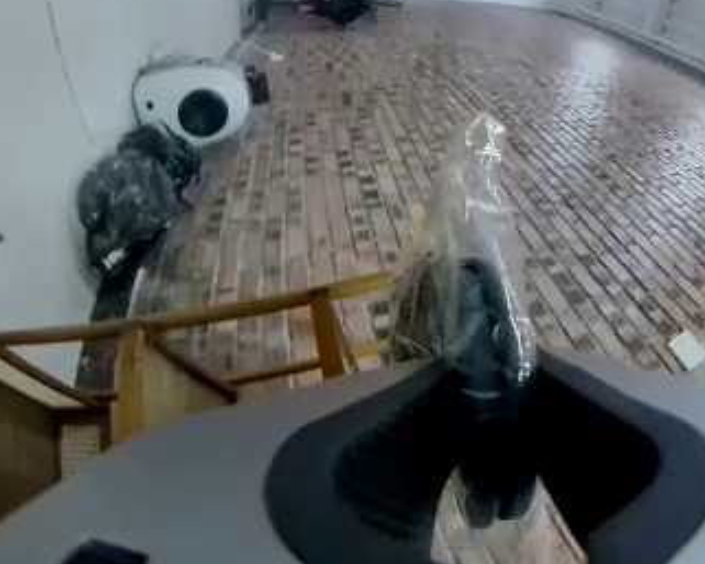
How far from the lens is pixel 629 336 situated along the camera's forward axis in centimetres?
63.3

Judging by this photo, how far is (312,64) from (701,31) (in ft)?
17.778

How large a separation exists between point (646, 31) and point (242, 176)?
19.644ft

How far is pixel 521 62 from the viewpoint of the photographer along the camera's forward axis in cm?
185.8

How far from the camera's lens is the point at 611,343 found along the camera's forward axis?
0.639 metres

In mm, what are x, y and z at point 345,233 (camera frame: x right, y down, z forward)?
(-21, -135, 972)

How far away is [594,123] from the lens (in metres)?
1.247

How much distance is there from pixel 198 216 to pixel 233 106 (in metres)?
0.431

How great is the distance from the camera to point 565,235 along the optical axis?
851 mm

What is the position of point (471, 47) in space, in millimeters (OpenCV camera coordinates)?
(838, -1889, 2122)

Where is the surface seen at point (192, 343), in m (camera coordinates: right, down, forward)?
(-0.368, 0.147, 0.816)

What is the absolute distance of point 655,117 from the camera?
1.267 metres

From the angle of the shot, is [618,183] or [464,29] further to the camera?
[464,29]

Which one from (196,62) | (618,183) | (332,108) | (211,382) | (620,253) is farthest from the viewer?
(332,108)

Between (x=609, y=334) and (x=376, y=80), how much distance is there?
1726 mm

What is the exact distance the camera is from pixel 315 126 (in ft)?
4.497

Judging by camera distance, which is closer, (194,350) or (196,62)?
(194,350)

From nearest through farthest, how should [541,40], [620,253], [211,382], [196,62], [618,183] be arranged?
[211,382]
[620,253]
[618,183]
[196,62]
[541,40]

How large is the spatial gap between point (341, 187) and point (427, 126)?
54.4 centimetres

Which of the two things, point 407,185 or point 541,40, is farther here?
point 541,40

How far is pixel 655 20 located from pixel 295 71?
18.323 feet

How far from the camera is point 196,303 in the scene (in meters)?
0.877

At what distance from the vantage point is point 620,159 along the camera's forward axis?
41.09 inches
